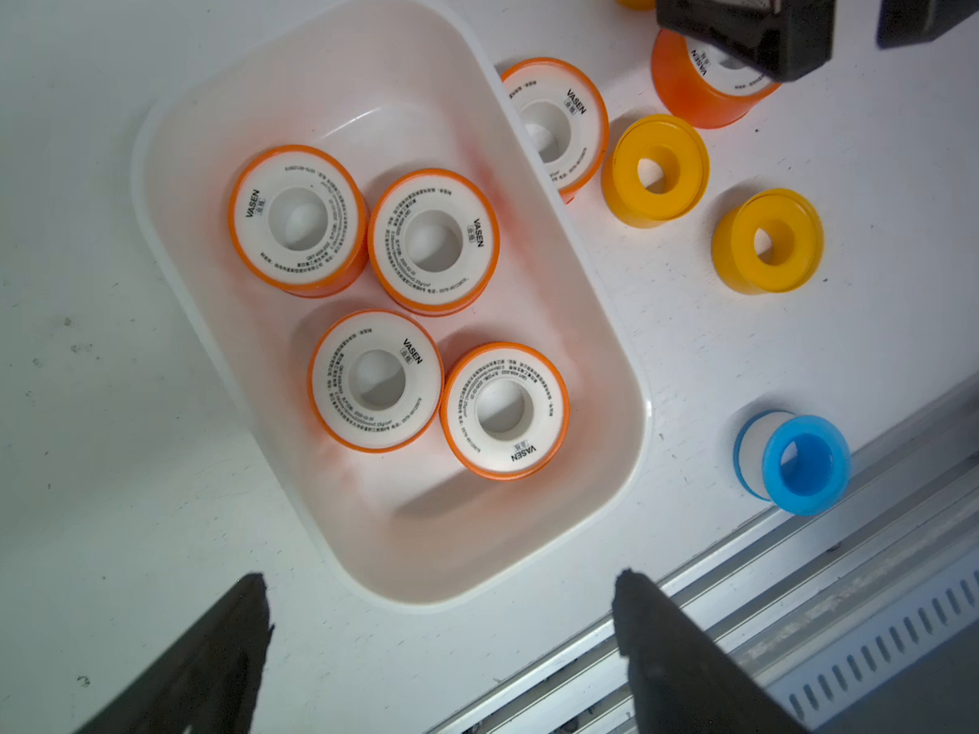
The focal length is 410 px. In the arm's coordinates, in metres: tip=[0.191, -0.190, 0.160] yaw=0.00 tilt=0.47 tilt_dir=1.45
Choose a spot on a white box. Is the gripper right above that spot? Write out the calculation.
White box: pixel (358, 96)
Spot straight below the gripper: (440, 452)
Gap right in the picture ≈ -0.046 m
Gap up in the picture ≈ 0.187 m
Picture right, in the arm's axes = (cos(yaw), sin(yaw)) = (cos(0.00), sin(0.00)) = (1.000, 0.000)
Picture up, in the arm's axes = (-sin(yaw), cos(yaw)) = (0.000, 1.000)
Move = gap right * picture right + gap up * picture up = -0.046 * (1.000, 0.000) + 0.187 * (0.000, 1.000) = (-0.046, 0.187) m
Goal = tip + move = (0.191, -0.190) + (-0.046, 0.187) = (0.145, -0.003) m
Distance to move = sqrt((-0.046)^2 + 0.187^2) = 0.193 m
Lined up (within 0.02 m)? 0.193 >= 0.02, so no
